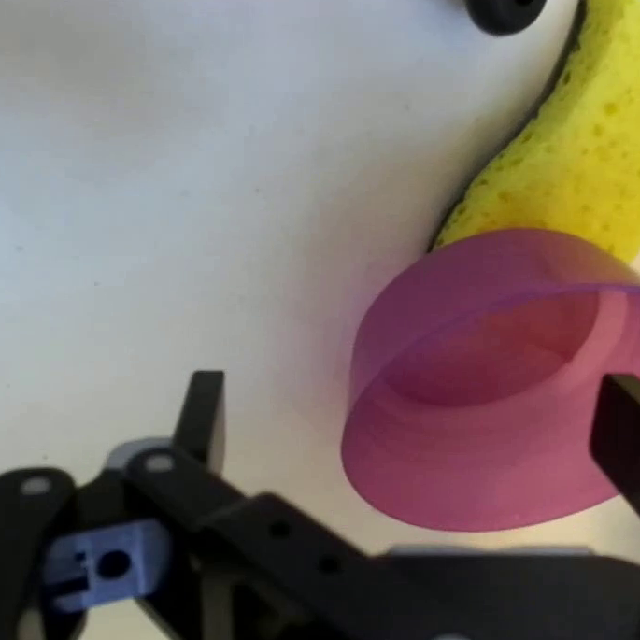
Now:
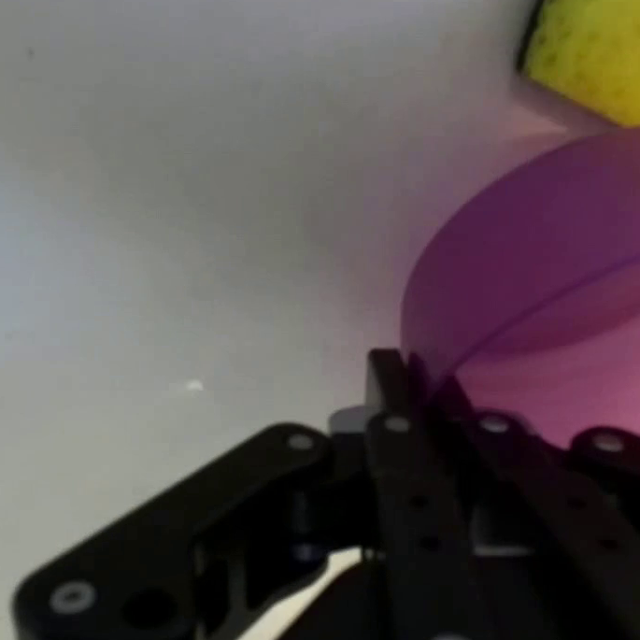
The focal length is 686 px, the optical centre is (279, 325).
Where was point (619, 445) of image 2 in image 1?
on the gripper
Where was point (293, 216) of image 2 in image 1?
[266, 379]
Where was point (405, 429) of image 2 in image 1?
on the gripper
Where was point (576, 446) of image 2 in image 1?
on the gripper
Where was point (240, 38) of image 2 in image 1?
[230, 269]
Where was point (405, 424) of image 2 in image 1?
on the gripper
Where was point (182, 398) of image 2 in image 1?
hidden
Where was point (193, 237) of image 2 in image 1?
hidden
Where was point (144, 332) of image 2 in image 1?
hidden
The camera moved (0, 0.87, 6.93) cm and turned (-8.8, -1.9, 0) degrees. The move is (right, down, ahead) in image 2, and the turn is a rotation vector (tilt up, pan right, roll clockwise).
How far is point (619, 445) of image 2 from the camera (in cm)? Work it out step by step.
Match in image 1: it moves with the camera, so can't triangulate
Estimated depth ≈ 11.9 cm
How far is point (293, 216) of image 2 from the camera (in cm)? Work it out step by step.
Match in image 1: (266, 379)
Lens distortion: small
With the camera's turn undone = (266, 379) rotated by (8.8, 1.9, 0) degrees = (289, 273)
Parallax in y = 273 − 216 = 57 px
Pixels from centre = 273 − 325 = -52 px
Depth = (focal length × move down − pixels from centre × move ahead) ÷ parallax = (686 × 0.87 − (-52) × 6.93) ÷ 57 = (596.82 − (-360.36)) ÷ 57 = 957.18 ÷ 57 = 16.8 cm
